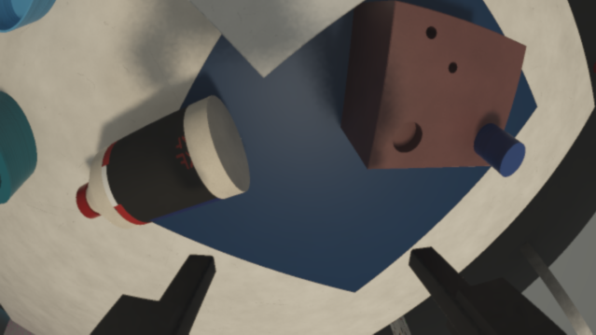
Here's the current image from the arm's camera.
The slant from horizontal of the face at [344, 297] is 0°.
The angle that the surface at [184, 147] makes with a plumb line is 56°.
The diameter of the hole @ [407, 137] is 2.0 cm.
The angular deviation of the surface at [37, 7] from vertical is 6°.
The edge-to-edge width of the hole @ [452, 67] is 0.7 cm.
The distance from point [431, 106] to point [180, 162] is 14.5 cm.
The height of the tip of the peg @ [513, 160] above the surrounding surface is 2.9 cm.
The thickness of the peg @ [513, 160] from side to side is 2.6 cm.
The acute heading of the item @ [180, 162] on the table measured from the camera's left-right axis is 17°.
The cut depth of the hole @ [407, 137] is 0.8 cm.
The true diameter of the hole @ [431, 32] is 0.7 cm.
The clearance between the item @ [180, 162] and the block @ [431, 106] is 7.6 cm.
